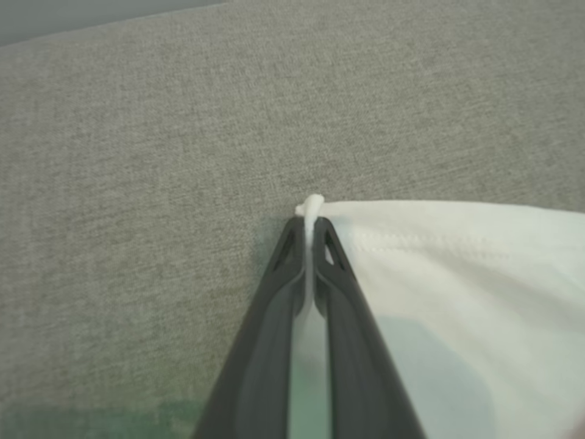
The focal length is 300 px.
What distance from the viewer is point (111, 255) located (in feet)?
0.301

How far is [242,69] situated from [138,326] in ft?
0.320

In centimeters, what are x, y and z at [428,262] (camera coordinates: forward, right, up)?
(9.6, 4.4, -1.4)

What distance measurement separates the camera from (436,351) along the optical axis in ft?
0.293

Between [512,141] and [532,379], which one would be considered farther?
[512,141]

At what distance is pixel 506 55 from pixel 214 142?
132 millimetres

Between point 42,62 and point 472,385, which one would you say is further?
point 42,62

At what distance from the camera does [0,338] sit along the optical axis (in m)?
0.084

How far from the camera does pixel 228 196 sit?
99 millimetres

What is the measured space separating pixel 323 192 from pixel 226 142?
3.8 centimetres

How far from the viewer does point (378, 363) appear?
2.34 inches

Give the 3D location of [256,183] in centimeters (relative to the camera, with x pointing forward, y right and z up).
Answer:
(10.0, -1.2, 1.2)

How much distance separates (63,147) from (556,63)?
206 mm

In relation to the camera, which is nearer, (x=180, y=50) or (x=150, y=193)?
(x=150, y=193)

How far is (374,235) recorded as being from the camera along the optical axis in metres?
0.098

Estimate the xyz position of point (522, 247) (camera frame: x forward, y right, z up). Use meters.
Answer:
(0.097, 0.078, -0.010)

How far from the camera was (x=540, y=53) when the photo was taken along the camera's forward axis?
126 millimetres

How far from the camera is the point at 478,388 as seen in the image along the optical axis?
86 millimetres

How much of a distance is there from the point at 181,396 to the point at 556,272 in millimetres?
123

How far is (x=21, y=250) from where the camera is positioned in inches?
3.58

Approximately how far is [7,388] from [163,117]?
0.309 ft
